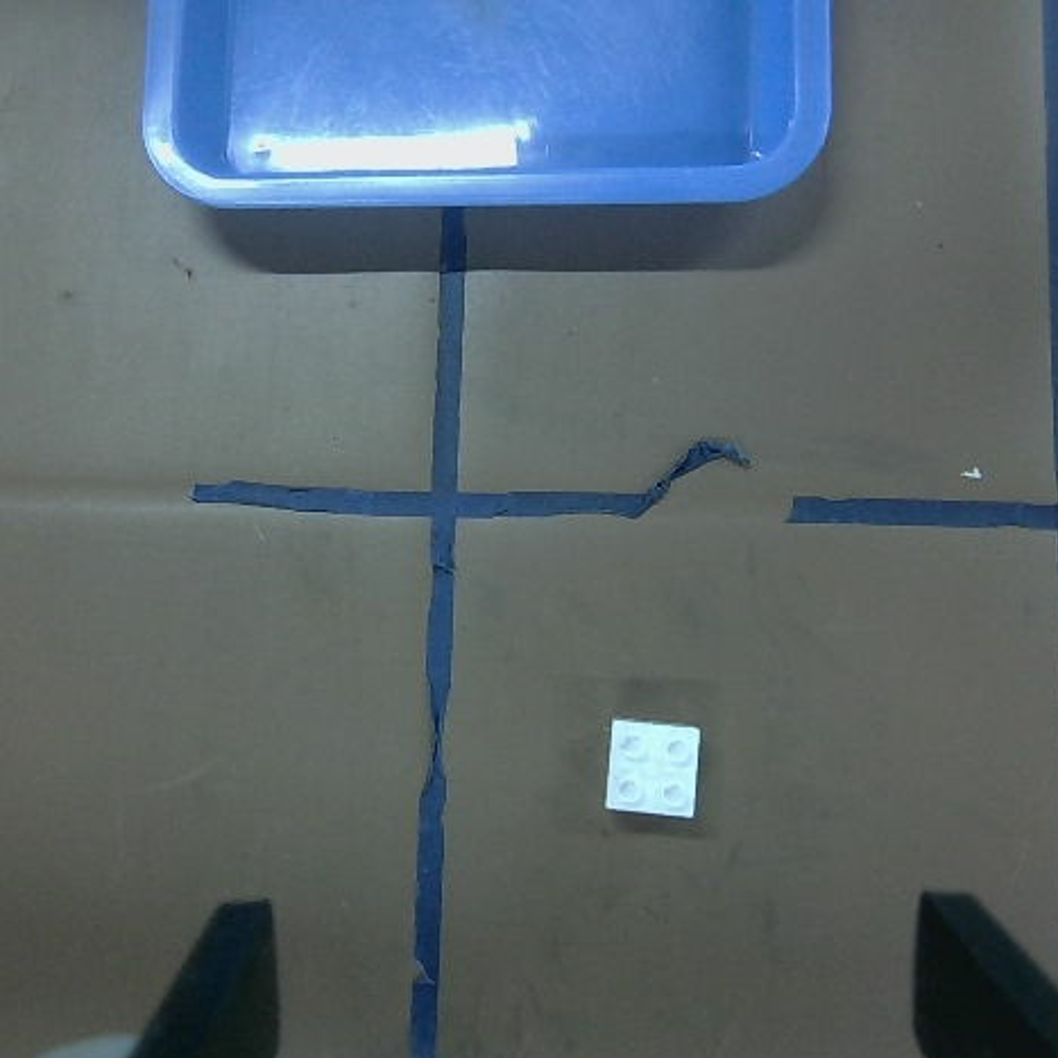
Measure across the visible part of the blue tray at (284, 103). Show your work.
Real size: about 26.2 cm
Opposite edges: (146, 103), (830, 103)
Size in pixels = 830 - 146 = 684 px
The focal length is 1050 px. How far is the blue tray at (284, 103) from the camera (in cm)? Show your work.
Depth = focal length * real size / size in pixels = 1050 * 26.2 / 684 = 40.2 cm
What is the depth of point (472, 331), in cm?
42.4
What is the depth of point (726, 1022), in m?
0.39
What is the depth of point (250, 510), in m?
0.42
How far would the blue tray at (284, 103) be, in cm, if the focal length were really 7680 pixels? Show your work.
Depth = focal length * real size / size in pixels = 7680 * 26.2 / 684 = 294.2 cm
